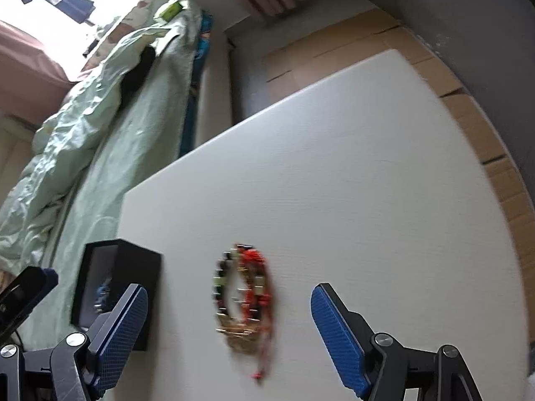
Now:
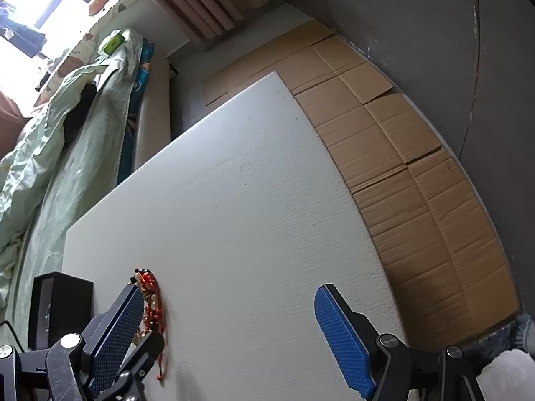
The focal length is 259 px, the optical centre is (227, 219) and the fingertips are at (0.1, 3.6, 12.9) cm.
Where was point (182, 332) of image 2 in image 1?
[292, 324]
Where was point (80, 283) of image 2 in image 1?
[146, 254]
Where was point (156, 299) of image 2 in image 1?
[264, 282]
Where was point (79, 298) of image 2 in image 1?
[144, 271]
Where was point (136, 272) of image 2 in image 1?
[236, 247]
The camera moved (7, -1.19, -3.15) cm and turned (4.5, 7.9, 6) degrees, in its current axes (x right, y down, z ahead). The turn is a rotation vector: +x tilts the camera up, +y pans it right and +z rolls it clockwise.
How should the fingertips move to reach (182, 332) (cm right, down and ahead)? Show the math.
Same point in image 1: (292, 324)
Lens distortion: too large to triangulate
Depth ≈ 19.2 cm
Right of the camera ≈ -3.6 cm
Down from the camera ≈ 9.1 cm
From the fingertips = (right, down, depth) − fingertips = (-3.6, 9.1, 19.2) − (0.1, 3.6, 12.9) = (-3.7, 5.5, 6.3) cm
Is that point where the fingertips would close? no
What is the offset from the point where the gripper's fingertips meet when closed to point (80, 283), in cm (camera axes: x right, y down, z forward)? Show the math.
Same point in image 1: (146, 254)
Lens distortion: too large to triangulate
Depth ≈ 28.3 cm
Right of the camera ≈ -18.8 cm
Down from the camera ≈ 8.1 cm
From the fingertips = (right, down, depth) − fingertips = (-18.8, 8.1, 28.3) − (0.1, 3.6, 12.9) = (-18.9, 4.5, 15.4) cm
Is that point where the fingertips would close? no
